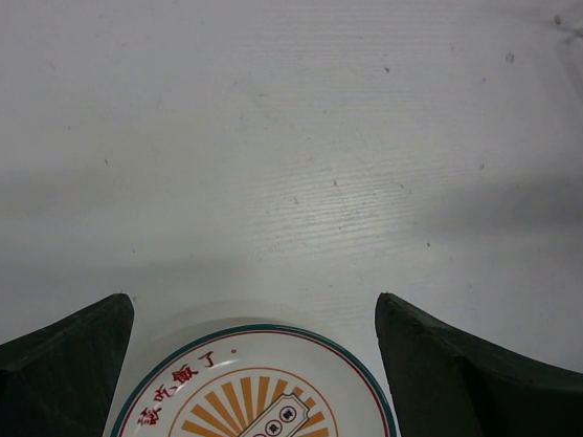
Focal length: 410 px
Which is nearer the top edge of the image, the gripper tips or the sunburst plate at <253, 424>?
the gripper tips
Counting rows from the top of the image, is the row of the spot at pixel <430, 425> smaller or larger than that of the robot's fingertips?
larger
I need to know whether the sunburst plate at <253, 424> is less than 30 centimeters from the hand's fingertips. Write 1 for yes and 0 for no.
1
